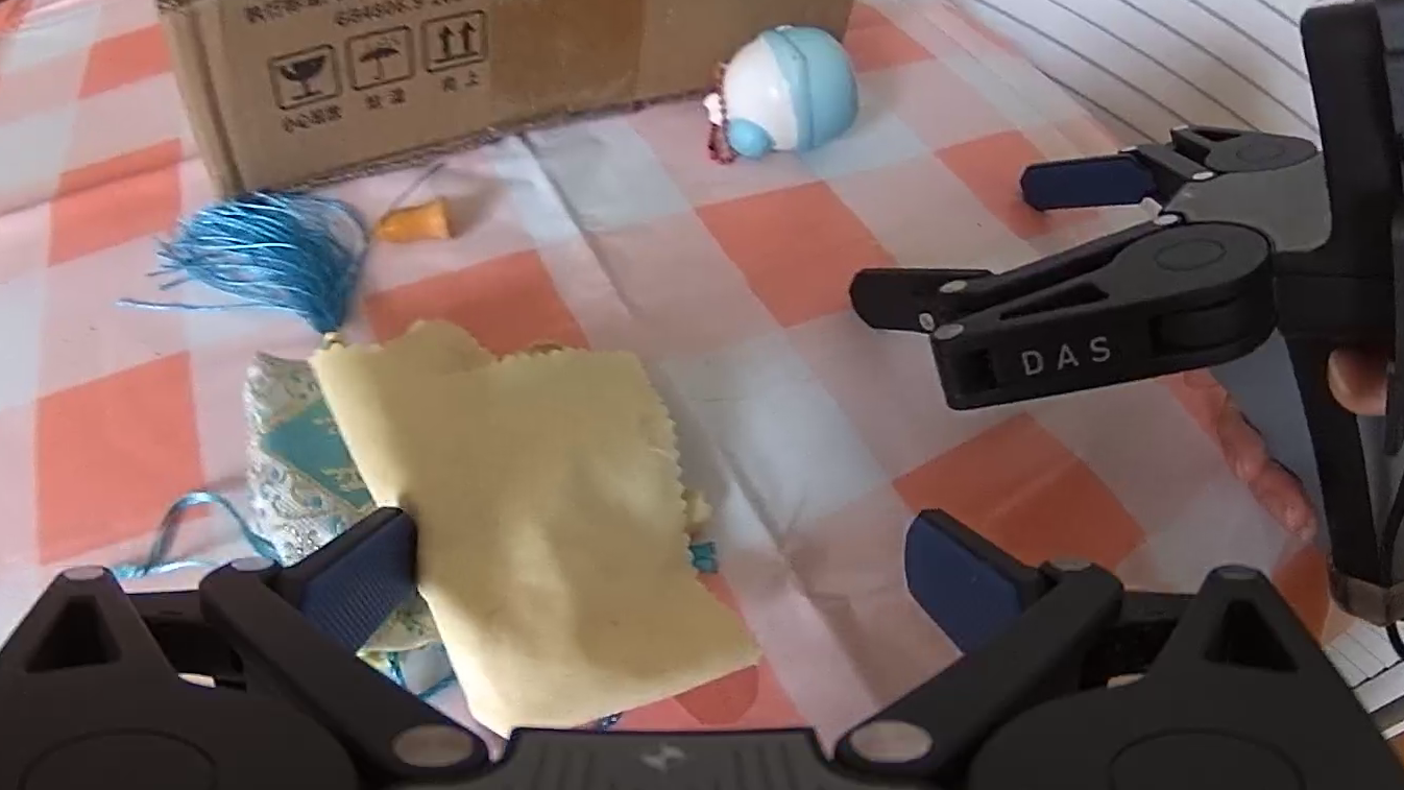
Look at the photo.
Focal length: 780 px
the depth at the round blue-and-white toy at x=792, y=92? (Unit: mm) That's 254 mm.
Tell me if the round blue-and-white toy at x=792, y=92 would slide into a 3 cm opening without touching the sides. no
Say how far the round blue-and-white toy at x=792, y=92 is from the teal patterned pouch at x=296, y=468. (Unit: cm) Approximately 19.4 cm.
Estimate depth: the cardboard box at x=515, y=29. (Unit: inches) Depth: 9.2 in.
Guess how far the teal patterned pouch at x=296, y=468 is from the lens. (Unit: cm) The camera is 15.8 cm from the teal patterned pouch at x=296, y=468.
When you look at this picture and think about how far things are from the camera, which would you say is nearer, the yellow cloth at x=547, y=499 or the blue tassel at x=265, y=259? It's the yellow cloth.
